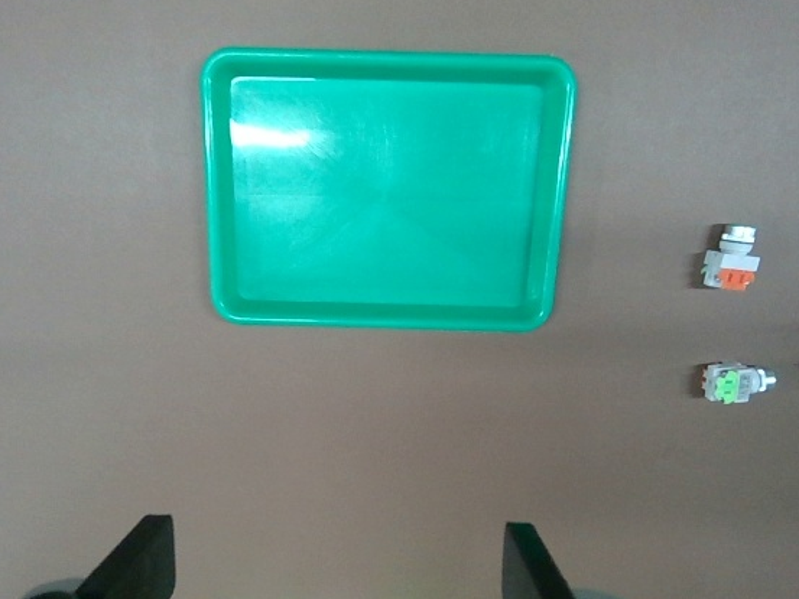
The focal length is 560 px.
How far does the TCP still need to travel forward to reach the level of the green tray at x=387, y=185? 39.7 cm
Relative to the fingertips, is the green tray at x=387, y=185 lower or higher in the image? higher
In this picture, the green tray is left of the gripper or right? right
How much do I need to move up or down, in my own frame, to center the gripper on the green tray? up 18.1 cm
